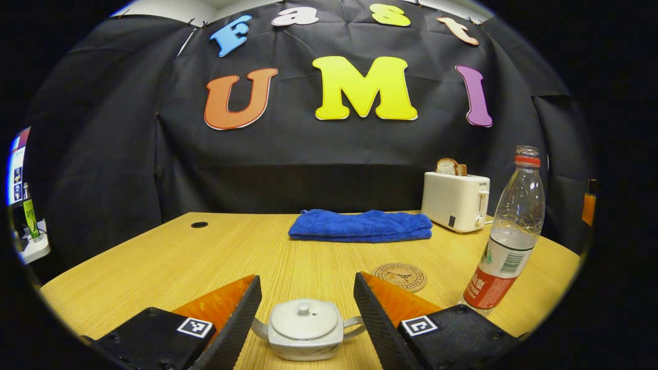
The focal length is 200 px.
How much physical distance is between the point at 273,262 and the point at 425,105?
69.2cm

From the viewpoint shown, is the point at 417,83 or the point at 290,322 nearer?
the point at 290,322

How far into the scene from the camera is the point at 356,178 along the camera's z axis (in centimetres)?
60.3

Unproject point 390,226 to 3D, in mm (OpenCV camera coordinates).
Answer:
(144, 106, 433)

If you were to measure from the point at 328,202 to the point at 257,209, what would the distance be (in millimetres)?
238

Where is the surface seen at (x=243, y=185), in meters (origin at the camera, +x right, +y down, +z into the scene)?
(-0.280, 0.001, 0.610)

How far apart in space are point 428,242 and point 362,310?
34.2 centimetres

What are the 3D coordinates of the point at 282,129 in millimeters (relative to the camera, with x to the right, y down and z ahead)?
(-146, -205, 597)

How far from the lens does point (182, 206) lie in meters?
0.618

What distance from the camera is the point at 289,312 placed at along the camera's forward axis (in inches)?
4.45

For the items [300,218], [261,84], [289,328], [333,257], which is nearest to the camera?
[289,328]

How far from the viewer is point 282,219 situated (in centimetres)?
56.0

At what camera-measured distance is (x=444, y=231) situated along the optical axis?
441 mm

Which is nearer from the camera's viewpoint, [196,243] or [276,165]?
[196,243]

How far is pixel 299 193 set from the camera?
2.012ft

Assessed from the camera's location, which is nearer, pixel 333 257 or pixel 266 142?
pixel 333 257

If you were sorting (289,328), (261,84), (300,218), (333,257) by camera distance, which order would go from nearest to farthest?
(289,328) → (333,257) → (300,218) → (261,84)

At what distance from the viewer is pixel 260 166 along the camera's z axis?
0.596 meters

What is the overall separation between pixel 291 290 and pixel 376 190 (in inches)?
17.86

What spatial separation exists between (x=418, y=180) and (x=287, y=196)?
432mm

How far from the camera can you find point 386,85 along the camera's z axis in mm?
577

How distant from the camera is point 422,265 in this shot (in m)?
0.292

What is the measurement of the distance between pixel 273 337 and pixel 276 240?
1.070 ft
